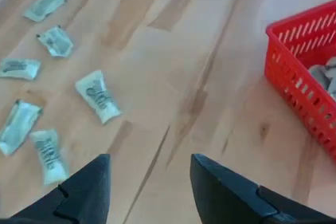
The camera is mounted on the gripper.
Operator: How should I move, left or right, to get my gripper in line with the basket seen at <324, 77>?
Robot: Looks like right.
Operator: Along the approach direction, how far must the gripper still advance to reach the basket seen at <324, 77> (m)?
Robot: Around 0.146 m forward.
